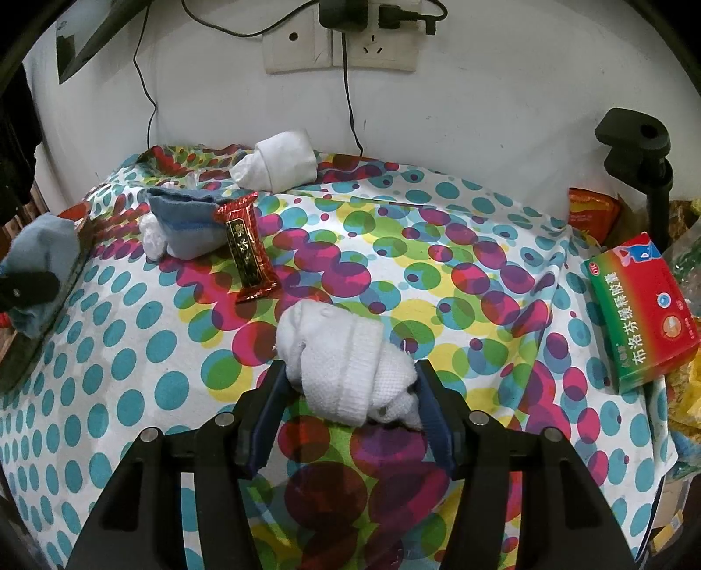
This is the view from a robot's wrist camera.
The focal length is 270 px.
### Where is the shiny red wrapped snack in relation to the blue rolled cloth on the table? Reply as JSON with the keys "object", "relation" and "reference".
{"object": "shiny red wrapped snack", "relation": "next to", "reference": "blue rolled cloth"}

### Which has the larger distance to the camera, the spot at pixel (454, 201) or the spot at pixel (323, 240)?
Of the spot at pixel (454, 201) and the spot at pixel (323, 240), the more distant from the viewpoint is the spot at pixel (454, 201).

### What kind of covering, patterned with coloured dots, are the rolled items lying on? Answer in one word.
Tablecloth

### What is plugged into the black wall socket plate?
The socket plates are white, with black plugs.

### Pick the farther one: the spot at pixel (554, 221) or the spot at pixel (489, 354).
Ranking the spot at pixel (554, 221) and the spot at pixel (489, 354) by depth, the farther comes out as the spot at pixel (554, 221).

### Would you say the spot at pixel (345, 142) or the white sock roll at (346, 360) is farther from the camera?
Comparing the white sock roll at (346, 360) and the spot at pixel (345, 142), the more distant object is the spot at pixel (345, 142).

